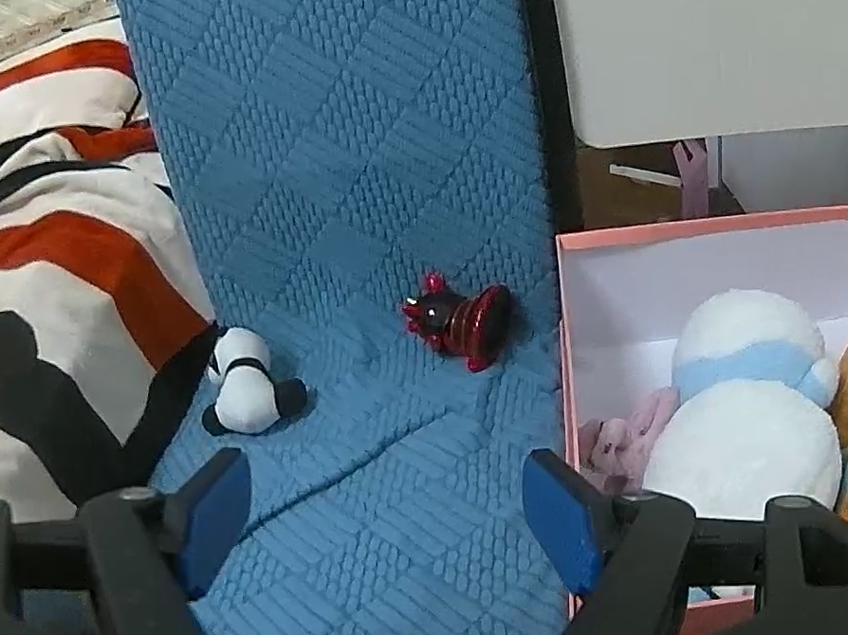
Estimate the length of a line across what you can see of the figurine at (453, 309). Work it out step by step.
Real span ≈ 9.5 cm
Opposite edges: (418, 291), (510, 340)
Span in the image = √((510 − 418)² + (340 − 291)²) = 104 px
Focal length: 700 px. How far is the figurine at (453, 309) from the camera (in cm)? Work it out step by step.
Depth = focal length × real span / span in the image = 700 × 9.5 / 104 = 63.9 cm
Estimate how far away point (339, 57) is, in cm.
55.1
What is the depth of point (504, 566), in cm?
43.6
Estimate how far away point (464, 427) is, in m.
0.555
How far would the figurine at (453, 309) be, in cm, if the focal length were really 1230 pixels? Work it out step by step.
Depth = focal length × real span / span in the image = 1230 × 9.5 / 104 = 112.4 cm
